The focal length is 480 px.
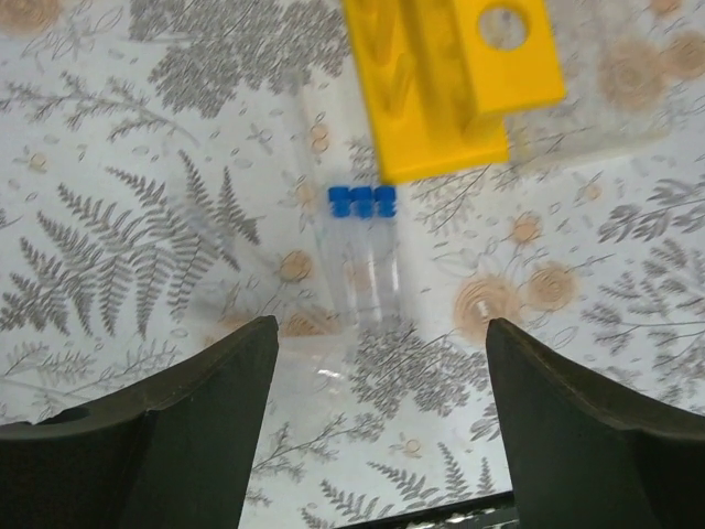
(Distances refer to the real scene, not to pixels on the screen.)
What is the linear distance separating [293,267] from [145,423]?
0.21 m

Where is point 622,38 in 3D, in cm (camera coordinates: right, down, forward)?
(16.9, -14.2, 28.1)

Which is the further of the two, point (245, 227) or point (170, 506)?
point (245, 227)

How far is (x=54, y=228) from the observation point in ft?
0.94

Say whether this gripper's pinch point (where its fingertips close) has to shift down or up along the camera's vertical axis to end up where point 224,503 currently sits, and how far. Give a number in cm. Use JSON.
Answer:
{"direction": "down", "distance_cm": 3.3}

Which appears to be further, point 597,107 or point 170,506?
point 597,107

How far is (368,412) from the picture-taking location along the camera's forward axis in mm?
277

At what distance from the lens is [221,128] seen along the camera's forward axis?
0.29m

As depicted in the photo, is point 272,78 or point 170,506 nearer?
point 170,506

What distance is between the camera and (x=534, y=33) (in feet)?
0.63

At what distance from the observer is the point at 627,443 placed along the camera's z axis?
0.06m

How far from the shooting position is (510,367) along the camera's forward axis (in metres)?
0.12

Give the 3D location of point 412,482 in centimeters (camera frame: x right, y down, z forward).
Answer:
(3.6, 12.8, 27.5)

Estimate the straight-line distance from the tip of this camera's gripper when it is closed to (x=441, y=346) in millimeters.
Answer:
139

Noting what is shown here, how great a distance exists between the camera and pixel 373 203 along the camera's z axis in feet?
0.91

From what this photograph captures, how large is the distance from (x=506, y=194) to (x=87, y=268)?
24.9 cm

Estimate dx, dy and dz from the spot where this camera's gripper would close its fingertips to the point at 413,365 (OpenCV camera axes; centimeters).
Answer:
(2.7, 3.9, 12.9)

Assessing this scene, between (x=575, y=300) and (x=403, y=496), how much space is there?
6.13 inches

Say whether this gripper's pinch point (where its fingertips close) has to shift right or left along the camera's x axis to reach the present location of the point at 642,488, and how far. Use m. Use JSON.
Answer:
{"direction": "right", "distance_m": 0.027}

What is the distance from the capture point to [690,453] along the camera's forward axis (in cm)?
4.8

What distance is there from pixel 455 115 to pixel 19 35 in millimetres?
258

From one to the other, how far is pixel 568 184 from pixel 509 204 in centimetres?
3.9

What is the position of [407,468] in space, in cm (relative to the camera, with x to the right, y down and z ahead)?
(3.3, 12.0, 27.5)

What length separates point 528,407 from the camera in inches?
4.15
